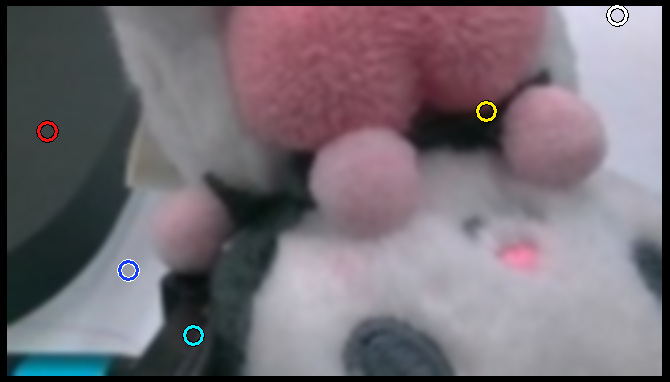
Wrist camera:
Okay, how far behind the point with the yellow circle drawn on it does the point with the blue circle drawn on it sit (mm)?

245

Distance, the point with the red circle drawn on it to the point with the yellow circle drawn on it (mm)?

338

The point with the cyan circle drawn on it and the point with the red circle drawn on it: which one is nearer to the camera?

point with the cyan circle drawn on it

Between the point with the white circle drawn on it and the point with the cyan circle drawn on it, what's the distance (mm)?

394

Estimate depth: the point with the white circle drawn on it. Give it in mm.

423

